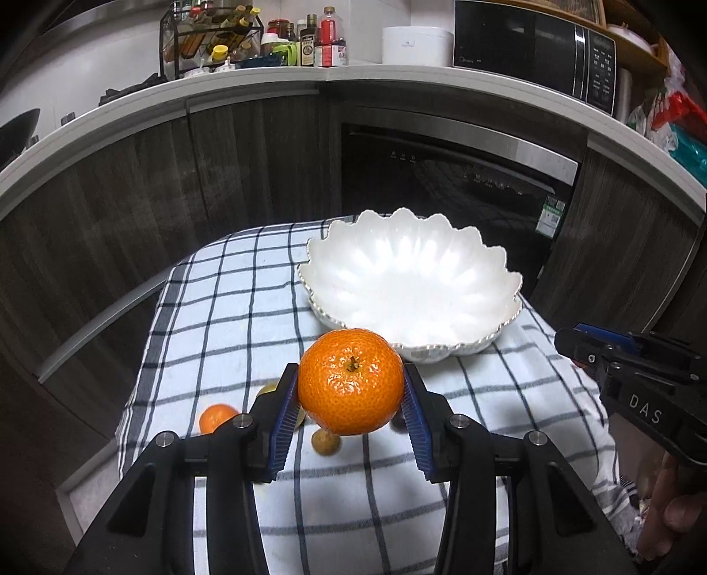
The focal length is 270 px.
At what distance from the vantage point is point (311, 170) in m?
0.703

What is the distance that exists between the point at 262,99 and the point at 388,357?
0.643 meters

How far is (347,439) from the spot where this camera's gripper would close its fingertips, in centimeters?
13.9

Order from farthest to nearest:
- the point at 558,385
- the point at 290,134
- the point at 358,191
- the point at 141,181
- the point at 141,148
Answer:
the point at 358,191, the point at 290,134, the point at 141,181, the point at 141,148, the point at 558,385

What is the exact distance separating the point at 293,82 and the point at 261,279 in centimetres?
51.0

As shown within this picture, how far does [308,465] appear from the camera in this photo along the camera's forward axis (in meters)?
0.211

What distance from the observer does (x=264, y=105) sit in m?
0.485

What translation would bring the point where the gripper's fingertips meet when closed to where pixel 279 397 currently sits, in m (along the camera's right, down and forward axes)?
(-0.024, -0.002, -0.044)

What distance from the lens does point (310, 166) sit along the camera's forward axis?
2.286 ft

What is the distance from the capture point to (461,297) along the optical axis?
0.364 meters

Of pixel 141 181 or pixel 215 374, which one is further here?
pixel 141 181

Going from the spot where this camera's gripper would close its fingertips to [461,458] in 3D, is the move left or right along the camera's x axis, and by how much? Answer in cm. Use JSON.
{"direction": "right", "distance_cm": 2.9}

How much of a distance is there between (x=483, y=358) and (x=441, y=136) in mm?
471

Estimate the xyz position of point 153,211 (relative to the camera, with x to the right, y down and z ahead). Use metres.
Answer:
(-0.397, -0.181, 0.421)

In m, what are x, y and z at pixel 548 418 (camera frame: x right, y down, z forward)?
(0.222, 0.132, 0.222)

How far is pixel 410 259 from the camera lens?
0.428 meters

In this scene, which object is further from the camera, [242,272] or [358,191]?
[358,191]

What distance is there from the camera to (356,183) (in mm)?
728

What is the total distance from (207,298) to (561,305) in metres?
0.720

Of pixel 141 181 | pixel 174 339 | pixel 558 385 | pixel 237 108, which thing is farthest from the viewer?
pixel 237 108

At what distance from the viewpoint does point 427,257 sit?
425 millimetres

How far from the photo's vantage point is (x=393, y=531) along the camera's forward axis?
0.530 feet

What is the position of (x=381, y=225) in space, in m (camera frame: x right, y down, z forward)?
(0.053, -0.124, 0.431)

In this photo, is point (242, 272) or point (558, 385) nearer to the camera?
point (558, 385)

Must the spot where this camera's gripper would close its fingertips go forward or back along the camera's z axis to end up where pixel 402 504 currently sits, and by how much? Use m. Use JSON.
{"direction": "forward", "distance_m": 0.051}

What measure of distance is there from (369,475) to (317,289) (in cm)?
21.8

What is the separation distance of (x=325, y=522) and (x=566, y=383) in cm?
29.5
